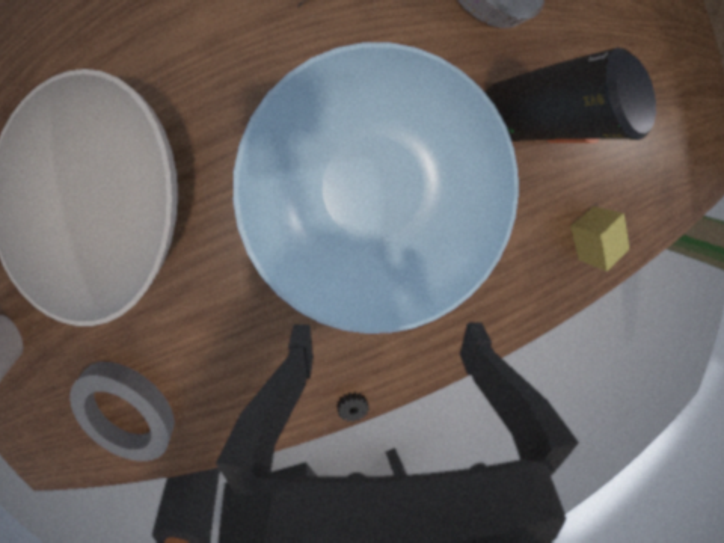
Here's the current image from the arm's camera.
- measured depth of the bowl at (376, 187): 23.4 cm
- distance from the gear at (356, 408) to the block at (601, 237): 28.0 cm
- z offset the gear at (356, 408) from the can at (578, 100): 15.4 cm
